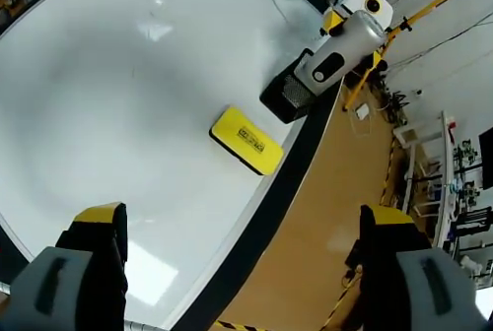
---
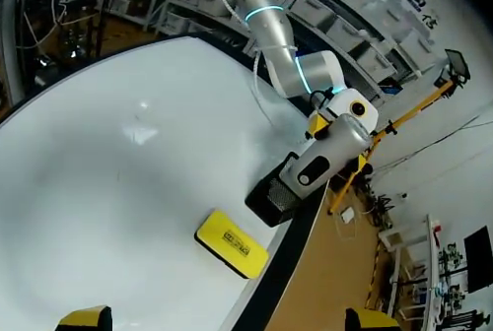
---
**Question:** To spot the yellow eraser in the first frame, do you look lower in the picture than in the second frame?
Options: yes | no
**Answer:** no

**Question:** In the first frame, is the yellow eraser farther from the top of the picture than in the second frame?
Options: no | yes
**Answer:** no

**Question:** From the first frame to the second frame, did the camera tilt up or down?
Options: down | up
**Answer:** up

